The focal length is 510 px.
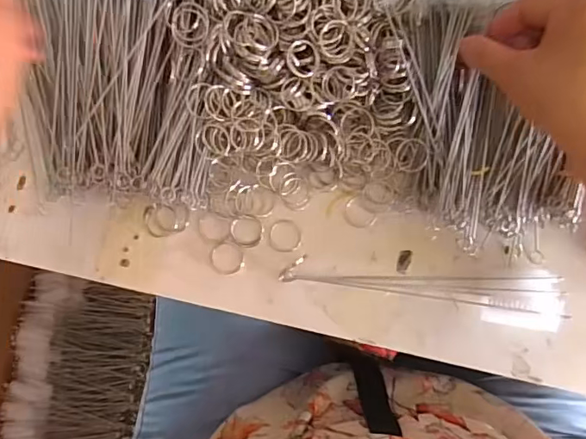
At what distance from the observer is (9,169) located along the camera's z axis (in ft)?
1.230

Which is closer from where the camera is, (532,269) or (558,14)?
(558,14)

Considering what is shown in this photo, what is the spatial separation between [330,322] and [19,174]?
258 mm

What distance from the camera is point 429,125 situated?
374mm

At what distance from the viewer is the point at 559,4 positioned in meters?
0.290

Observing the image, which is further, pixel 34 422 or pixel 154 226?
pixel 34 422

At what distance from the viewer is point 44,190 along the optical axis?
373mm

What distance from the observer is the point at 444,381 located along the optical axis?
0.425m

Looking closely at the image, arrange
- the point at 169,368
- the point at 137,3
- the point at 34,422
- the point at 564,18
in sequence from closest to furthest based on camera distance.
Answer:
1. the point at 564,18
2. the point at 137,3
3. the point at 169,368
4. the point at 34,422

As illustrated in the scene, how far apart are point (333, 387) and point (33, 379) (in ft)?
2.089

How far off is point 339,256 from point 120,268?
0.163 meters

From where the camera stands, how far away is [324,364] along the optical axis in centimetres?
45.8

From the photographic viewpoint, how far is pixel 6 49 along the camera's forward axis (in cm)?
22.4

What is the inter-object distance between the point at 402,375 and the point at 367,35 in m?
0.273

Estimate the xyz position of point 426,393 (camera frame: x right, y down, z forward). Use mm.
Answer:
(111, 146, 419)

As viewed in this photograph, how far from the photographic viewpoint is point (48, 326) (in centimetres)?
84.6

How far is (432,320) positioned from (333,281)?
0.263 ft

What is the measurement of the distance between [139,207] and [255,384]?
180mm

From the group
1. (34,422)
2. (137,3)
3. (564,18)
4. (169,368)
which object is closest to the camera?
(564,18)

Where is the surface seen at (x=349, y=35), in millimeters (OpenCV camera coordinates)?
(40, -131, 365)

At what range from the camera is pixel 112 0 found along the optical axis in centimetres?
35.1

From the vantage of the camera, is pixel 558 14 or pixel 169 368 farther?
pixel 169 368

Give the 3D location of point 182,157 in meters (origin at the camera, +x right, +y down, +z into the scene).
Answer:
(-0.079, -0.045, 0.362)
